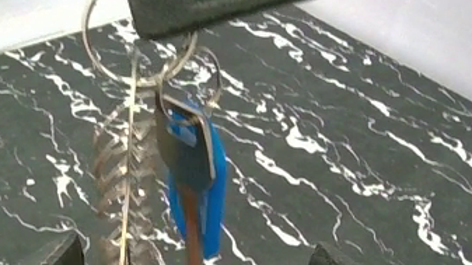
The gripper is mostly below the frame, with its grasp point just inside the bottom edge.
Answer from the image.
The blue-headed key sits 1.5 inches from the gripper's fingertips.
